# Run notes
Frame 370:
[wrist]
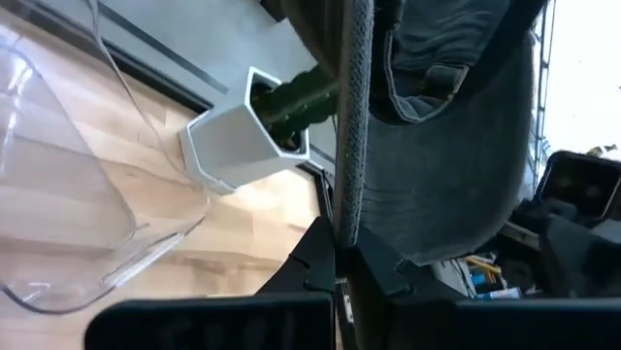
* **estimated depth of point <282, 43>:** 296 centimeters
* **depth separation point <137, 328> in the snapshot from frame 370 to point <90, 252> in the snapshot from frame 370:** 26 centimeters
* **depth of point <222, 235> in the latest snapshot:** 45 centimeters
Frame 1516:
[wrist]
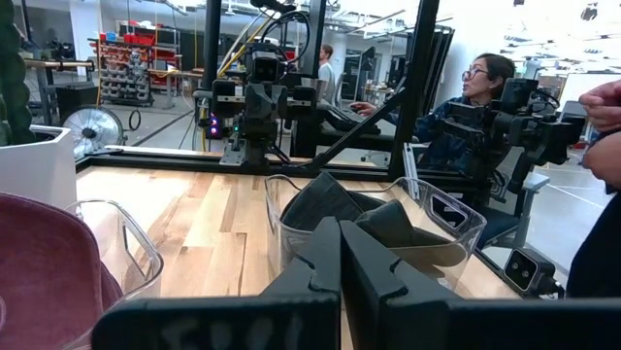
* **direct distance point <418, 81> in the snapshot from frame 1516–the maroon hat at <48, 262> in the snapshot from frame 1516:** 75 centimeters
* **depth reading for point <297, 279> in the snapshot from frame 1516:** 7 centimeters
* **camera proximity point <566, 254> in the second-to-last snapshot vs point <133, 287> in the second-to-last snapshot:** point <566, 254> in the second-to-last snapshot
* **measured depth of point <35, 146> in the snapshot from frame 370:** 29 centimeters
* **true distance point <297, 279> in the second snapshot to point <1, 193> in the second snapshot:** 32 centimeters
